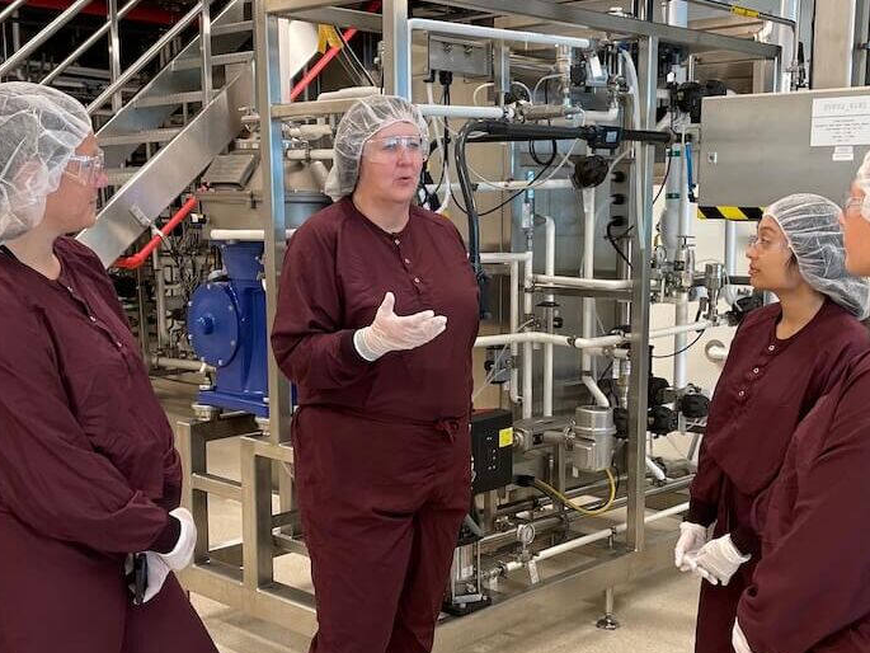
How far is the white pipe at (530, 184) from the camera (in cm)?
336.0
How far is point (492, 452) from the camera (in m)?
3.051
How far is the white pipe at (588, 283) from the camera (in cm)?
351.0
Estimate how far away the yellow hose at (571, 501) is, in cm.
371.7
